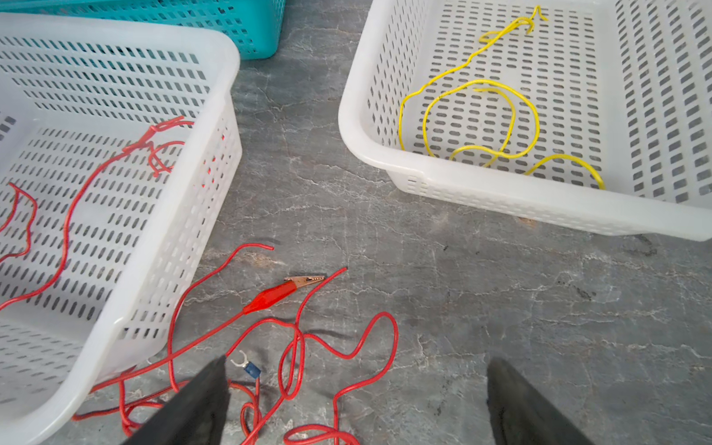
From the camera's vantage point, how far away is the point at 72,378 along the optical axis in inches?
5.90

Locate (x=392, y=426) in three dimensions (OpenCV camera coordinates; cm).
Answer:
(2.6, 13.5, 22.0)

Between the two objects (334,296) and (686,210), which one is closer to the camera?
(686,210)

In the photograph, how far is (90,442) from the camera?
0.772 feet

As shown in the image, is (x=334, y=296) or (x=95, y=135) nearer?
(x=334, y=296)

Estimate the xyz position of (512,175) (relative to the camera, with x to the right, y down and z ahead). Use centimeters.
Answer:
(8.7, -2.5, 16.4)

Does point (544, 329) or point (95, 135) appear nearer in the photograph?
point (544, 329)

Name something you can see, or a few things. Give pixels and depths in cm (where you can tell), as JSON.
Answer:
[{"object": "red cable", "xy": [66, 234]}, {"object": "yellow cable", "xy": [517, 123]}, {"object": "alligator clip", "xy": [271, 294], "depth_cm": 24.0}]

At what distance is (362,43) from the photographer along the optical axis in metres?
0.211

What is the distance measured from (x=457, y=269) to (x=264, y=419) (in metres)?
0.180

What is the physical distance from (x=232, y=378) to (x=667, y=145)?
0.377 meters

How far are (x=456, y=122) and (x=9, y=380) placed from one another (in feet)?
1.224

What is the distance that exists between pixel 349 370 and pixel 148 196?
9.89 inches

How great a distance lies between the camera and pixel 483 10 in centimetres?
34.7

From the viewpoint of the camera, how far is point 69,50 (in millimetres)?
268

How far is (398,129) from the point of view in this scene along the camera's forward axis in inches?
10.88

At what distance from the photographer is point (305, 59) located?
0.355 metres

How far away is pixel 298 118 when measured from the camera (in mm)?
324
